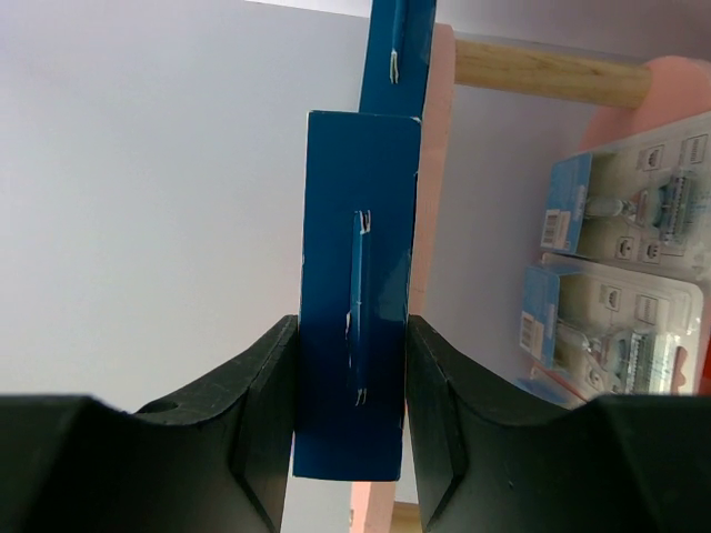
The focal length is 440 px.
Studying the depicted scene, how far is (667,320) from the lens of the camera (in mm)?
251

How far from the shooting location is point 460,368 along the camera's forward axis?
0.311 ft

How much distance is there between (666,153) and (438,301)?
0.217 meters

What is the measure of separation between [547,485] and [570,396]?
35.9cm

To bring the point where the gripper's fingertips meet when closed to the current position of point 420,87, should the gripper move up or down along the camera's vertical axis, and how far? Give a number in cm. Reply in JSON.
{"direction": "up", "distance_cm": 11.0}

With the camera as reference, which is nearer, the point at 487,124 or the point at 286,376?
the point at 286,376

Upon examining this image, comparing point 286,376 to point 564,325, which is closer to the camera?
point 286,376

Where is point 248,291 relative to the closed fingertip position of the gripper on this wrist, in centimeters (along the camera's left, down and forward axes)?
(10.0, 0.7, 28.1)

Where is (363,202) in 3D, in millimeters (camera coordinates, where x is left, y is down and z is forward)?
(-3, -18, 130)

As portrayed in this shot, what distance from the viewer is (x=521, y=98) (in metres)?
0.414

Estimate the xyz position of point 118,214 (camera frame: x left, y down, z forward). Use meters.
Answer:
(0.228, -0.049, 0.421)

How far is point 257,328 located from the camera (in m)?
0.432

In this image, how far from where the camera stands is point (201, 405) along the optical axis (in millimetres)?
75

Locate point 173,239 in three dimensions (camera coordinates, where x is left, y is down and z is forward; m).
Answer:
(0.175, -0.025, 0.425)

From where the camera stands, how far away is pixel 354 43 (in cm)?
42.3

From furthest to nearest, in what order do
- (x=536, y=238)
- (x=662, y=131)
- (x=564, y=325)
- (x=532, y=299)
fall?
(x=536, y=238) → (x=532, y=299) → (x=564, y=325) → (x=662, y=131)

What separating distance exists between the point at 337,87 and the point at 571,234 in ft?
0.832

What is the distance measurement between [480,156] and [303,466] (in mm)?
356

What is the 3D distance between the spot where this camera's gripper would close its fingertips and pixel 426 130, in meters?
0.133

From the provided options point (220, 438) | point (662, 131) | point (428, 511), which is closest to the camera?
point (220, 438)

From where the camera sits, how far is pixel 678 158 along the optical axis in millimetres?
266

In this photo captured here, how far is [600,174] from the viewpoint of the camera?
339 mm

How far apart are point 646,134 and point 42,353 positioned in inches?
21.71

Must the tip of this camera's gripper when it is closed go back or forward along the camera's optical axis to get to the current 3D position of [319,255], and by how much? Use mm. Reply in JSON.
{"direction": "back", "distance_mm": 19}

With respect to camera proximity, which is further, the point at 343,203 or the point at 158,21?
the point at 158,21

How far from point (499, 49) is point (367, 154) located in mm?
234

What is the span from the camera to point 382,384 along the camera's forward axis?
130 millimetres
